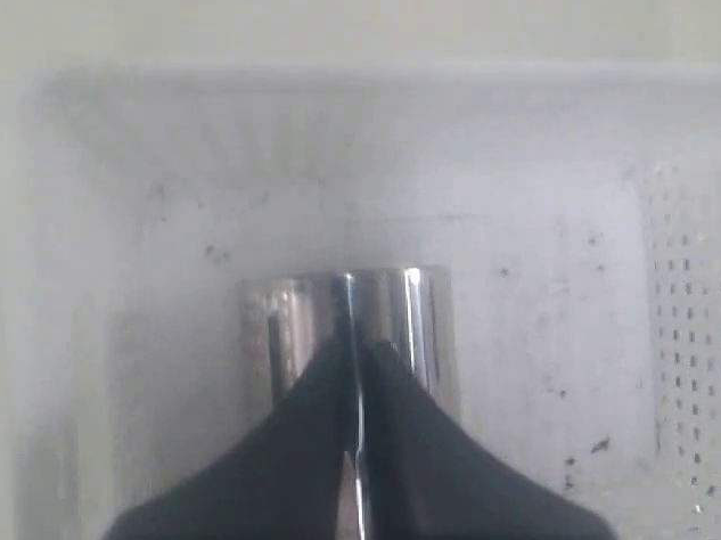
camera range to the basket floor at (x=545, y=281) (centimetres): 23.1
measured depth of the surface at (x=636, y=155) (centimetres): 23.3
range to the surface at (x=662, y=441) (centimetres): 24.0
the surface at (x=565, y=120) distance from the basket floor at (x=545, y=281) (centimetres): 6.7
more remote of the surface at (x=346, y=357) and the surface at (x=599, y=132): surface at (x=599, y=132)
the surface at (x=419, y=158) distance from lens (centimetres): 21.5
the surface at (x=565, y=120) camera distance (centimetres): 22.9
